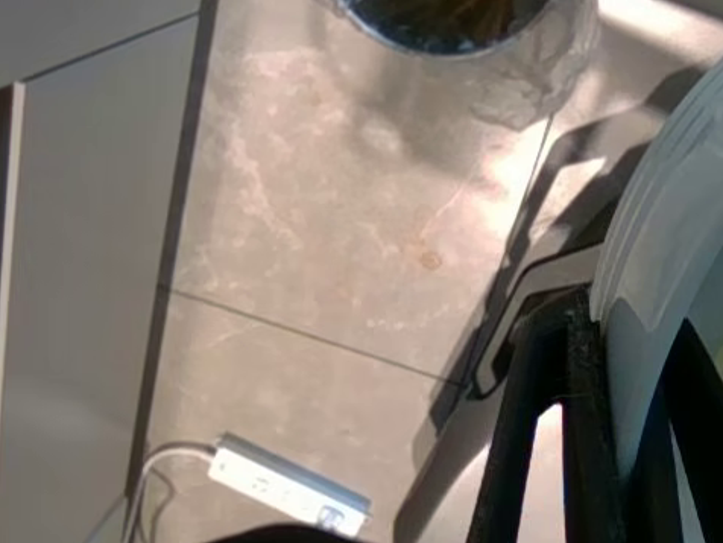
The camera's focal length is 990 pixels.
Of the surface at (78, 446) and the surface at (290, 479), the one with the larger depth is the surface at (290, 479).
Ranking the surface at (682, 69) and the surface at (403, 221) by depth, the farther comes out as the surface at (403, 221).
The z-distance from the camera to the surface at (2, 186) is 73 centimeters.
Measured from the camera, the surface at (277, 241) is 117 centimeters away.
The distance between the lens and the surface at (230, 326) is 124 centimeters.
